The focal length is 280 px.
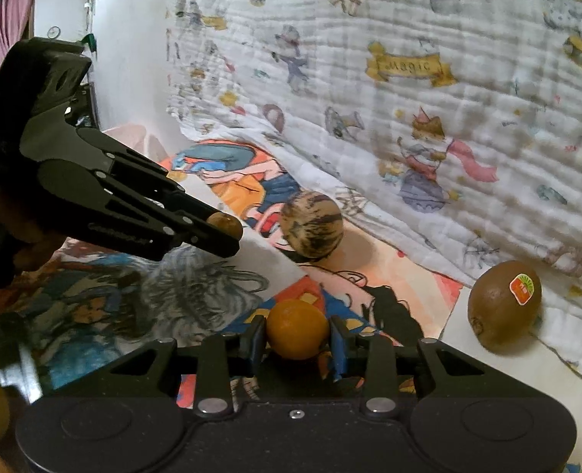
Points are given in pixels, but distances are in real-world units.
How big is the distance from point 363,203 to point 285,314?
14.8cm

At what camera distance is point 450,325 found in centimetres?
17.8

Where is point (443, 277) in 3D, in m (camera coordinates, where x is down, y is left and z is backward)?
(0.032, -0.125, -0.210)

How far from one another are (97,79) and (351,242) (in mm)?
2831

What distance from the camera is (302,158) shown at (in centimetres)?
29.5

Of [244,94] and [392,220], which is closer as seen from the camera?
[392,220]

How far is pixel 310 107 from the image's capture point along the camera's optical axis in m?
0.26

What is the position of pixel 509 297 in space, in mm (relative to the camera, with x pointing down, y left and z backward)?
(36, -138, -139)

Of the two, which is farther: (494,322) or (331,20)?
(331,20)

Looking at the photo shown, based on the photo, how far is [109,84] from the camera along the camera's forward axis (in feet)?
4.37

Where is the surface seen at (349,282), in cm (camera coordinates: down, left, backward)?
(3.4, -4.4, -21.1)

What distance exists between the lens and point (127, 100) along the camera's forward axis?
1015 mm

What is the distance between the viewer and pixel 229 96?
14.88 inches

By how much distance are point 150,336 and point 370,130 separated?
0.740ft

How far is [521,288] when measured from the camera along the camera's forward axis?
0.14m

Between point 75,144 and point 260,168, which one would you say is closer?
point 75,144

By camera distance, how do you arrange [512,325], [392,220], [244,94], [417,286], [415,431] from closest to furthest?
[415,431] → [512,325] → [417,286] → [392,220] → [244,94]

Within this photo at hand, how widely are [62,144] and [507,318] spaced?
0.30m

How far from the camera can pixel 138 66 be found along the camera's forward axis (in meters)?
0.75

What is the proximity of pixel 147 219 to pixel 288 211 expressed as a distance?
0.11 meters

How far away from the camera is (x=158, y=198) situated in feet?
0.66

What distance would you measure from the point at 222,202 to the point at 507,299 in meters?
0.26

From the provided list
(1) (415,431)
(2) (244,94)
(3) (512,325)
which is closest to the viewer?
(1) (415,431)
